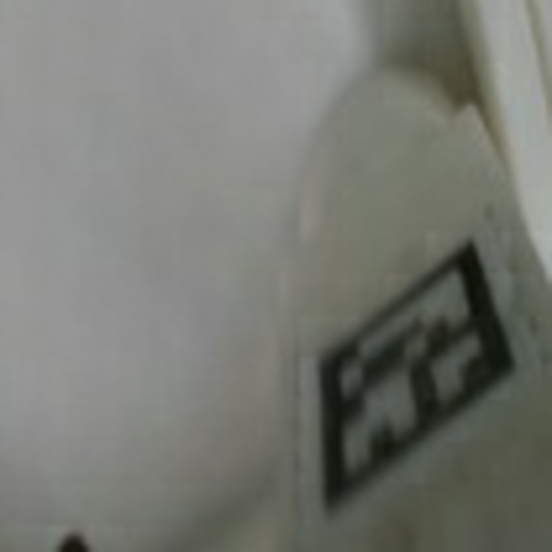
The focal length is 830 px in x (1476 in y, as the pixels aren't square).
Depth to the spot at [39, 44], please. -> approx. 14.1 cm
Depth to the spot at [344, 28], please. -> approx. 14.0 cm
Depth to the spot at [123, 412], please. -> approx. 15.6 cm
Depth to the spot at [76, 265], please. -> approx. 14.9 cm
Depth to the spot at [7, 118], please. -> approx. 14.4 cm
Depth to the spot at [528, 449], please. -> approx. 7.2 cm
